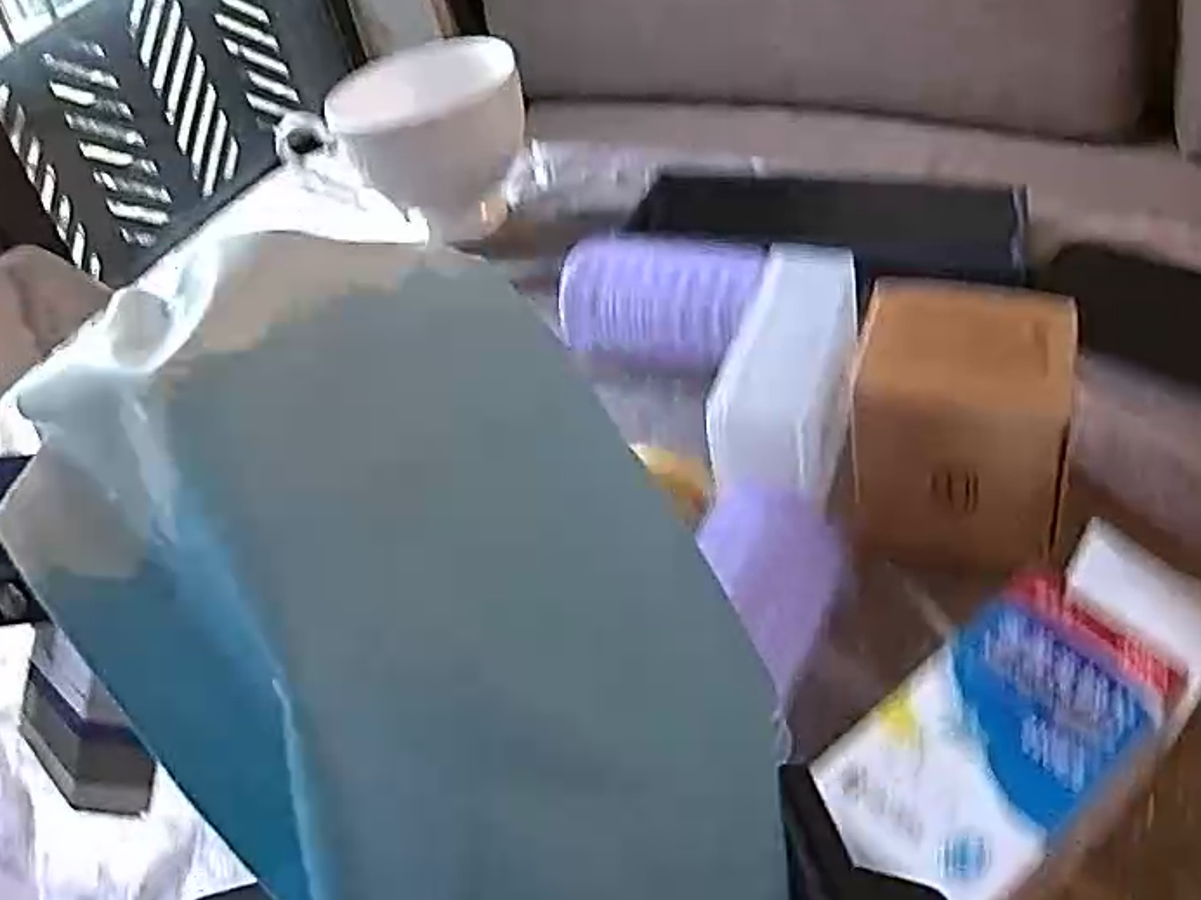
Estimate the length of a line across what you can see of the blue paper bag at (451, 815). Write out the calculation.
True span: about 5.0 cm
Edge pixels: (270, 895), (769, 677)
Span in the image = sqrt((769 - 270)^2 + (895 - 677)^2) = 545 px
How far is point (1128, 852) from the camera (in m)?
0.214
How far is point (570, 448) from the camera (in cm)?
9.3
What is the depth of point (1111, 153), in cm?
111.8
